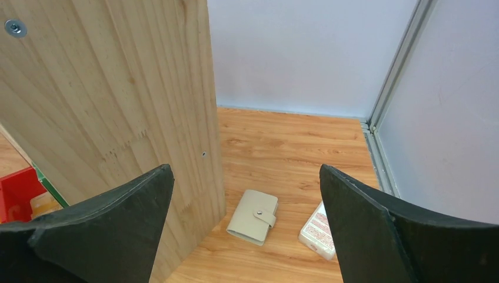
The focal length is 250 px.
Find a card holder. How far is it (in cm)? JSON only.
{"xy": [253, 217], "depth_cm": 50.6}
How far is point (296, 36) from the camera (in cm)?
66.2
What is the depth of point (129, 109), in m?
0.233
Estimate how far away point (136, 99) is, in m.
0.236
